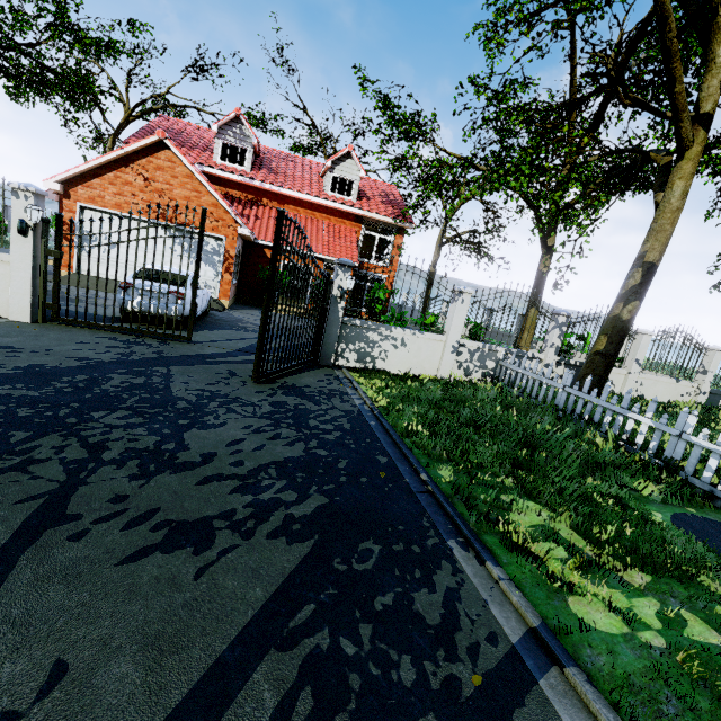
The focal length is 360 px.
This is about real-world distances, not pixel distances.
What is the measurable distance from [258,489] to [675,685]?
3.25 m

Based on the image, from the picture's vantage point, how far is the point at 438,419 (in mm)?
6293

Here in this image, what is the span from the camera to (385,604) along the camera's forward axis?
2432 millimetres

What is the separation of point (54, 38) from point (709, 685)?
25.2 m

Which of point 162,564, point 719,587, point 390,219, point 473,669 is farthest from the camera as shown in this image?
point 390,219

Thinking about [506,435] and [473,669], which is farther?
[506,435]

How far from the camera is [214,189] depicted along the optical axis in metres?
14.0

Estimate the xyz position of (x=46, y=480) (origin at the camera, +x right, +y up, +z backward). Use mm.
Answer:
(-2521, -964, -2896)

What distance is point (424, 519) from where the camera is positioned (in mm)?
3506

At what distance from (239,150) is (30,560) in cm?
2152

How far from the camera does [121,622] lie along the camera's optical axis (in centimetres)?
195

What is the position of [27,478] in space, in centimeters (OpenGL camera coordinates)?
(-266, -94, -288)

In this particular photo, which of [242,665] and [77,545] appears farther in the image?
[77,545]

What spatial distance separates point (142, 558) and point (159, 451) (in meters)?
1.46

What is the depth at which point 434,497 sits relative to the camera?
396 centimetres

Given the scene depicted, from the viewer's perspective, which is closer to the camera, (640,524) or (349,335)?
(640,524)

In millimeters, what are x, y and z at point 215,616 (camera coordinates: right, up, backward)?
(-842, -1491, -2098)

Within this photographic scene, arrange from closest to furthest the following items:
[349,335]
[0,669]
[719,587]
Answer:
[0,669]
[719,587]
[349,335]

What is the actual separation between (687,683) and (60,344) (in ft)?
28.4

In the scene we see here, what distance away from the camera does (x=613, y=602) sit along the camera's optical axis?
2.80 meters

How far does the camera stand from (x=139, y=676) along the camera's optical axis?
1729 millimetres

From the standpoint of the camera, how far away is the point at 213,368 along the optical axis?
6719mm

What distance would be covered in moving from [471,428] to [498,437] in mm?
534
